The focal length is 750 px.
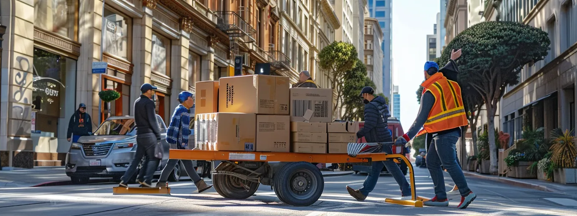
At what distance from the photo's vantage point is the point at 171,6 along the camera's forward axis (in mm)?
30185

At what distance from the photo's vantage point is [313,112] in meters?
9.96

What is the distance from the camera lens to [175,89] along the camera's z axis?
104ft

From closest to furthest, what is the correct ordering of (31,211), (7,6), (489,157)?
(31,211), (7,6), (489,157)

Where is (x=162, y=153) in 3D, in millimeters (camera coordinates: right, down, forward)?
(-2091, 757, 12431)

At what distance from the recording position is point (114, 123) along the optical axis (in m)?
16.5

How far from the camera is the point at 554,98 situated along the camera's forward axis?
35.0 meters

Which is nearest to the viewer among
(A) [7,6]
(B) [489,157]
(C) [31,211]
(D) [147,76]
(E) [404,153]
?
(C) [31,211]

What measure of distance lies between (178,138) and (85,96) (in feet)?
40.3

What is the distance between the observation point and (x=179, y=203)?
9438 mm

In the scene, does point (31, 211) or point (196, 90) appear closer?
point (31, 211)

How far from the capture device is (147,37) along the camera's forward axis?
2768 cm

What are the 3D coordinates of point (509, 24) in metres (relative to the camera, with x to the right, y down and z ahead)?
(9.69, -3.67, 33.09)

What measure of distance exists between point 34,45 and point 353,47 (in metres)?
41.7

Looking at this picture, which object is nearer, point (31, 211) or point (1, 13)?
point (31, 211)

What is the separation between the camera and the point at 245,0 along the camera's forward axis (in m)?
41.3

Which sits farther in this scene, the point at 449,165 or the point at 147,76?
the point at 147,76

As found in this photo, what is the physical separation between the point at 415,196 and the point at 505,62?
24424mm

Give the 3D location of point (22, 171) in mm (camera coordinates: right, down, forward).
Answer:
(-6483, 1539, 18106)

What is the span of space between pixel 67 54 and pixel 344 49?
124ft

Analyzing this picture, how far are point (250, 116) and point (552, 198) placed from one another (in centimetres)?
762

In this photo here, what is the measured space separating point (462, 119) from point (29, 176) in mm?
10413

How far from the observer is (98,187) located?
14.1 m
